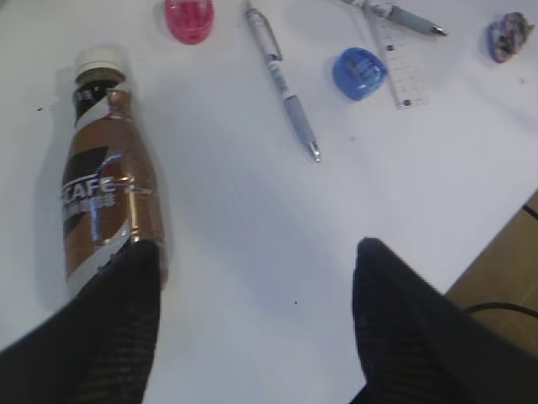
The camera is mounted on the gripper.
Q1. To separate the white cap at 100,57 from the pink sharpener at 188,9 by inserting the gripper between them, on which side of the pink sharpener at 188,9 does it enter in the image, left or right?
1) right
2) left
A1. 2)

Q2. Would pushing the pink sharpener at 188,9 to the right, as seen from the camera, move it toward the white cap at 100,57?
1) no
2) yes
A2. 1)

